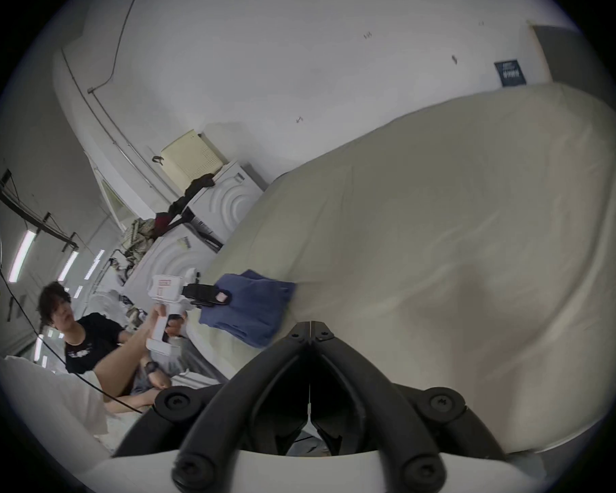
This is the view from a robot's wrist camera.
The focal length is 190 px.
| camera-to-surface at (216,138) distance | 138 centimetres |
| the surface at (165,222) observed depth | 97 centimetres |
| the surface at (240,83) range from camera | 93 centimetres |
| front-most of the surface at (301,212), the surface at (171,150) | the surface at (301,212) |
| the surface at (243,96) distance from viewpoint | 101 centimetres |
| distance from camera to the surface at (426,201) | 32 centimetres |
